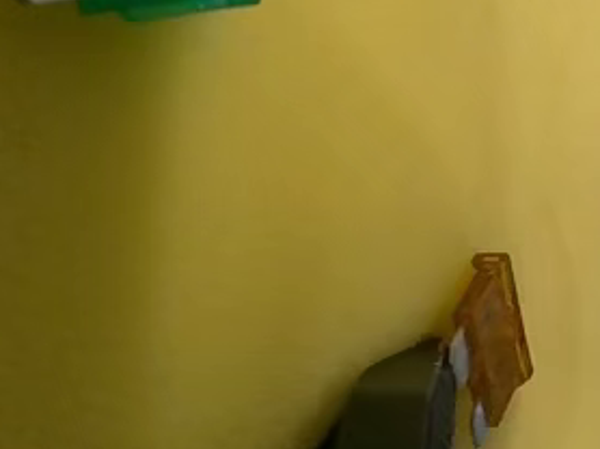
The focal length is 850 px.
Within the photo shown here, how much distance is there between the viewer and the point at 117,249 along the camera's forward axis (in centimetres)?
6.7

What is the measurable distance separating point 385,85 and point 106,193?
40 mm

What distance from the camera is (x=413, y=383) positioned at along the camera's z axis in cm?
8.3

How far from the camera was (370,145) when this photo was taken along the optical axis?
0.307ft

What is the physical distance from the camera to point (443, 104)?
10.7 cm

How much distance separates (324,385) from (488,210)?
0.044 meters

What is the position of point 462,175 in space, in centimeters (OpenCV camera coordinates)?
(2.1, -0.6, 11.1)

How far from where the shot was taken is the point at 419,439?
7.1 cm

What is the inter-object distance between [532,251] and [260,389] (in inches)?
2.55

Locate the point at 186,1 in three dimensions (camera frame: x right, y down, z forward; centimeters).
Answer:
(-0.8, -1.6, 6.7)

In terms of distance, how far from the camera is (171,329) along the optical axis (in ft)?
0.228

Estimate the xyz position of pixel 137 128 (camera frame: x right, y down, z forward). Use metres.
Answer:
(-0.012, -0.007, 0.070)

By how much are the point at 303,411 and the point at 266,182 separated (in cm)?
2.1

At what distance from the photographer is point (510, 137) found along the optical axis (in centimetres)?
12.4

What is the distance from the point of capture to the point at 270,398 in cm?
7.7

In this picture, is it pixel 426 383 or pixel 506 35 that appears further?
pixel 506 35

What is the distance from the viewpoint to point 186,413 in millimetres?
70

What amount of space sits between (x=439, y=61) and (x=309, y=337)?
0.043 meters
